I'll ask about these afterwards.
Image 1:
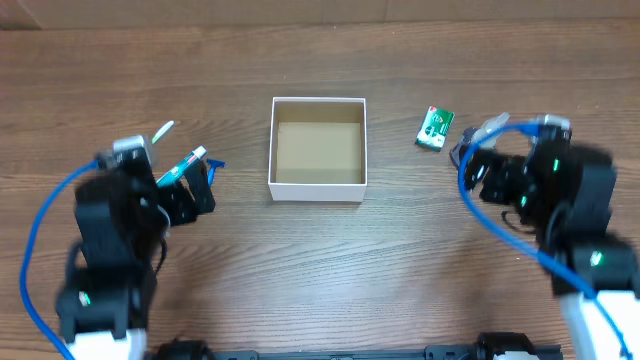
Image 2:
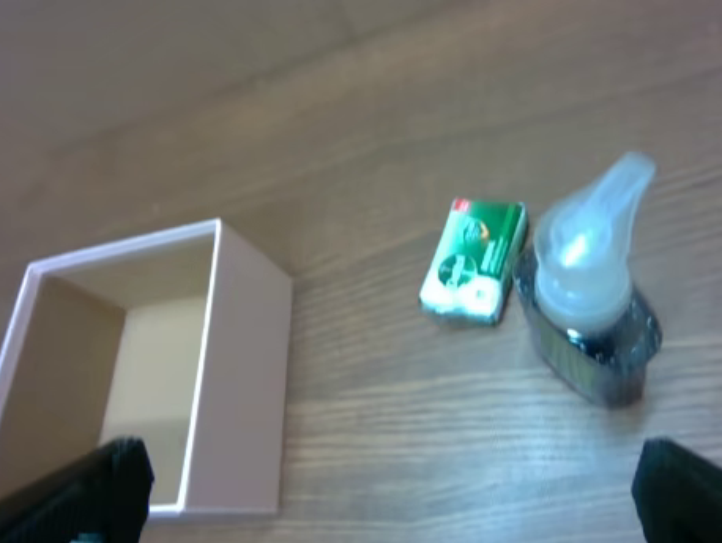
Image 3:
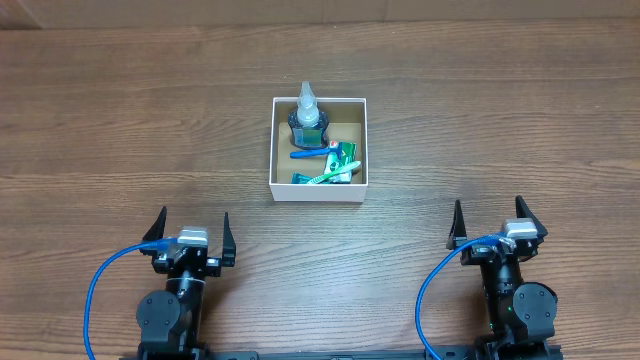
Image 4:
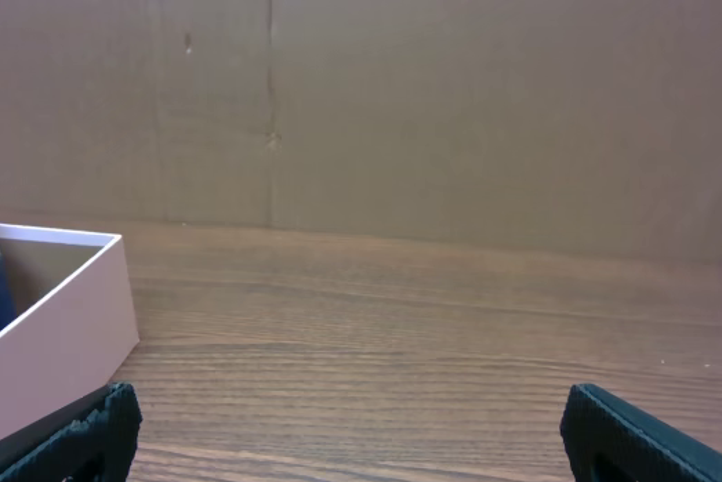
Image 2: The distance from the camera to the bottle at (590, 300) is 21.9 cm.
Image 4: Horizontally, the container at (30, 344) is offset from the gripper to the left.
